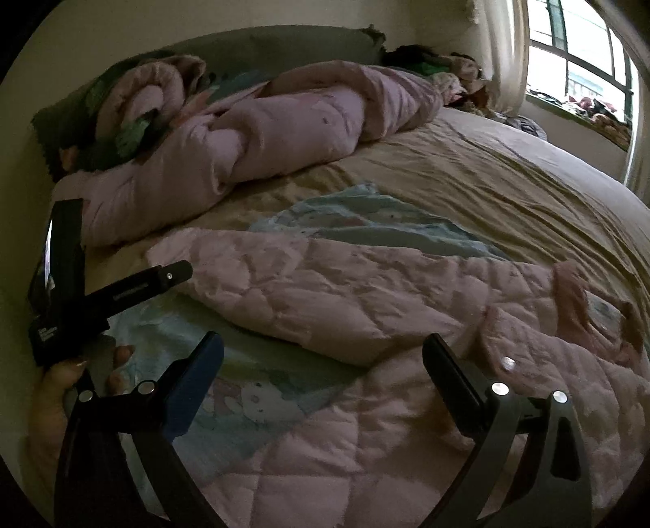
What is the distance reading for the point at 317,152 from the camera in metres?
0.579

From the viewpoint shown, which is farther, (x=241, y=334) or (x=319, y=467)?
(x=241, y=334)

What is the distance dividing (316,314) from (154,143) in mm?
564

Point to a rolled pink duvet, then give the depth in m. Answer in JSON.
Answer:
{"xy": [284, 134], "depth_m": 0.508}

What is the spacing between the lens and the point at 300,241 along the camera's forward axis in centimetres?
39.2

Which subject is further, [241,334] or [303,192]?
[303,192]

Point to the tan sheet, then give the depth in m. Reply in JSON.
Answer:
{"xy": [507, 182], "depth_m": 0.490}

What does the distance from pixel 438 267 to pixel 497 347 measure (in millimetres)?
131

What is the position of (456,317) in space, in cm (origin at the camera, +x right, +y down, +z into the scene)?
(14.1, 5.4, 23.6)

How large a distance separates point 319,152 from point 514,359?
1.926 feet

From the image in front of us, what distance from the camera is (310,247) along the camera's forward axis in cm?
37.2

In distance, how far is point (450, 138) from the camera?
742mm

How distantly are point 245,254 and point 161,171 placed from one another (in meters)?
0.309

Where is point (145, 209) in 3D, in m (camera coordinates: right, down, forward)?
(-0.410, -0.131, 0.453)

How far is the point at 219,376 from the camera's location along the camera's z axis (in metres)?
0.248

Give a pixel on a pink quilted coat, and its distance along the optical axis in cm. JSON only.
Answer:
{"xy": [406, 438], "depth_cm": 16.2}

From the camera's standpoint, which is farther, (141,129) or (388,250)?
(141,129)

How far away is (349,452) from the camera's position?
0.157 m

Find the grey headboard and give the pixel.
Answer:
[284,44]

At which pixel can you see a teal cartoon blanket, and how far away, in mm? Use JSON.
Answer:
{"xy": [260, 398], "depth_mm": 229}

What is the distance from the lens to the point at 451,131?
81.2 cm

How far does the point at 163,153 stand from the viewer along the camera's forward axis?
425 millimetres
